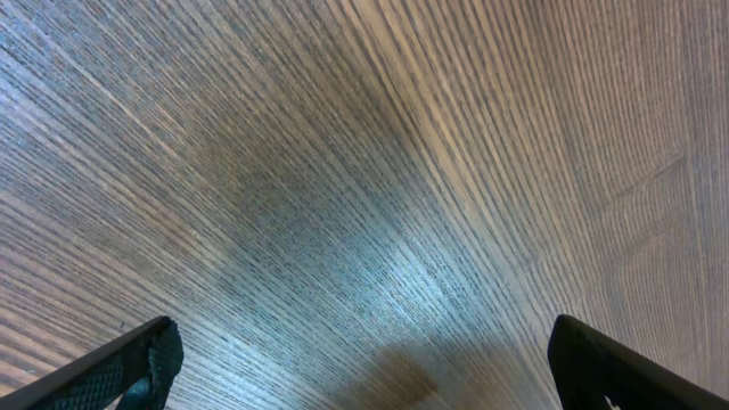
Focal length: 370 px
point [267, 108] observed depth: 0.10 m.
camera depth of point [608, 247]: 0.17 m.
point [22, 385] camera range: 0.11 m.
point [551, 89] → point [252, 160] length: 0.10 m.
